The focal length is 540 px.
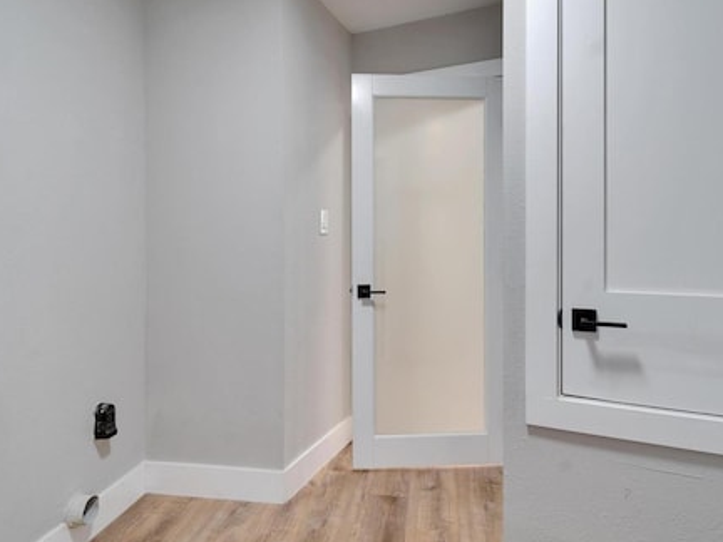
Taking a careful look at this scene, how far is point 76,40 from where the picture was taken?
2.05m

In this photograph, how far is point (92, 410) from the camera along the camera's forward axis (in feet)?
7.18

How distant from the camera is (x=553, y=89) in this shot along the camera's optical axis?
1.57 meters

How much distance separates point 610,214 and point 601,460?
0.71m

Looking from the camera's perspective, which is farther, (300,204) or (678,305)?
(300,204)

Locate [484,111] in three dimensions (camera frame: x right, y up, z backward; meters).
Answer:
(0.64, 0.83, -2.76)

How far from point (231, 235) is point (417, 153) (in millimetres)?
1075

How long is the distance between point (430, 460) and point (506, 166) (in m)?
1.72

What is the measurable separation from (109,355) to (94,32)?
4.27ft

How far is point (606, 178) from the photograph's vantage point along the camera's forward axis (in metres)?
1.52

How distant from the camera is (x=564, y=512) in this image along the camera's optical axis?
5.29 ft

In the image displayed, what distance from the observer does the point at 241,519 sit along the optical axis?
7.52 feet

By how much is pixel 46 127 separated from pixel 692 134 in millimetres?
2061

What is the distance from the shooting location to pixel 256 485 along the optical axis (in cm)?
244

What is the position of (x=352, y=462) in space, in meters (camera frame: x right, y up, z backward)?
(-0.05, -1.00, -2.86)

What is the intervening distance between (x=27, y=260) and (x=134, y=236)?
0.60 meters

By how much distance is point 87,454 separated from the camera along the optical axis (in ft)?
7.07

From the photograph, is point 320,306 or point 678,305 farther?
point 320,306

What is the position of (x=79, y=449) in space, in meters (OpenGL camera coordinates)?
(-1.07, -0.68, -2.11)

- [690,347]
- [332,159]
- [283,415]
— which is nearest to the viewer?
[690,347]

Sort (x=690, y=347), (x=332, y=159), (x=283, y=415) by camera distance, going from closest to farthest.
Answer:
(x=690, y=347), (x=283, y=415), (x=332, y=159)

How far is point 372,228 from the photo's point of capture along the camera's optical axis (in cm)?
274

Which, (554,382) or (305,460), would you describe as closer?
(554,382)
